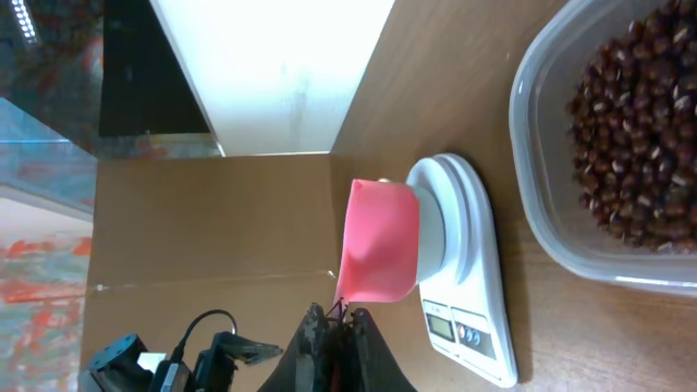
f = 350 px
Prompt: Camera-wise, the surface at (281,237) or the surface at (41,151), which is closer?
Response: surface at (281,237)

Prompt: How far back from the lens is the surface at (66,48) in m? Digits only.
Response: 2.05

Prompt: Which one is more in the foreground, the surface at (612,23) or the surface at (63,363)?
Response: surface at (612,23)

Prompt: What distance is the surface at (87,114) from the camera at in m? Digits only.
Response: 2.11

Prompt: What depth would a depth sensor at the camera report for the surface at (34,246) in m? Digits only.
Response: 2.27

